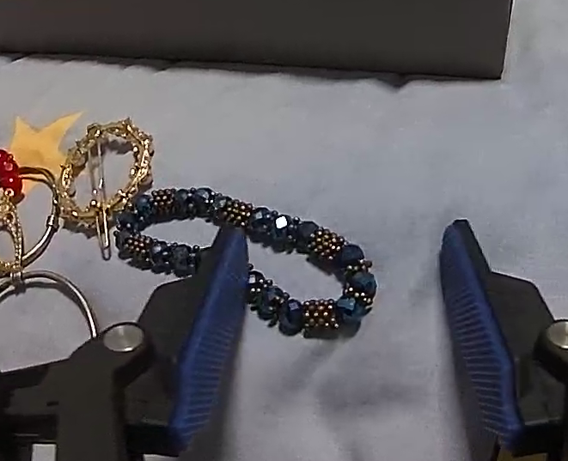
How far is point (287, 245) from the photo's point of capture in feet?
0.45

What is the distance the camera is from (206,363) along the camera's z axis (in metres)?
0.09

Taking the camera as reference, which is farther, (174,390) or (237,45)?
(237,45)

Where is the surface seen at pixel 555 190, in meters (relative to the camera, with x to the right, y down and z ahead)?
(0.072, -0.008, 0.129)

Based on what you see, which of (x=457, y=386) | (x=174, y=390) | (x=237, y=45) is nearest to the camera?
(x=174, y=390)

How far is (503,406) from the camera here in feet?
0.24

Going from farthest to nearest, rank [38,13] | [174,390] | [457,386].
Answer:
[38,13] > [457,386] > [174,390]

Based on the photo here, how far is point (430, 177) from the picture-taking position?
0.14 m

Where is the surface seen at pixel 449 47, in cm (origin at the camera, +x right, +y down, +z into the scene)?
(5.6, -6.1, 16.5)

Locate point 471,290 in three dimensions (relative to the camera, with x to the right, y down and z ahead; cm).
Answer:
(3.5, 1.3, 9.8)

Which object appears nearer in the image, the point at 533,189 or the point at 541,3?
the point at 533,189

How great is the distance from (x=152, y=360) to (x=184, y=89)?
13.3cm

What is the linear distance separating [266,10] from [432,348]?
0.424 ft

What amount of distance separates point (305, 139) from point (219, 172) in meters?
0.03

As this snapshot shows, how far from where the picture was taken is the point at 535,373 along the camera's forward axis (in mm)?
75

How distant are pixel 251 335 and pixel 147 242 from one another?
0.143 feet

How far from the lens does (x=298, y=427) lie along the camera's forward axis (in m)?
0.12

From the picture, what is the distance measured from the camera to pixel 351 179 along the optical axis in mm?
146

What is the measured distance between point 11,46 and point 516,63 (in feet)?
0.80

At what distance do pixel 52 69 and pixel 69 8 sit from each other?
0.03 meters

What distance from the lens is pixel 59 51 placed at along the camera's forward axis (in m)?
0.23

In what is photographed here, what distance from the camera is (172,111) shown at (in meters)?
0.18

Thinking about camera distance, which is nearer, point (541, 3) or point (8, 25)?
point (541, 3)
